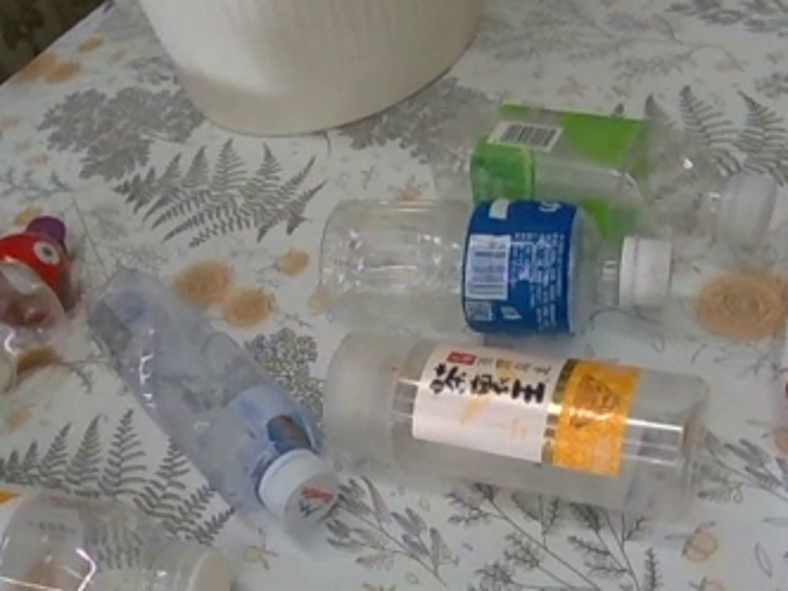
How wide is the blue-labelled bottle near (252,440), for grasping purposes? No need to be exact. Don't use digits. Five centimetres.
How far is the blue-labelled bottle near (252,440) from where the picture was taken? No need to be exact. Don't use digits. Forty-one centimetres.
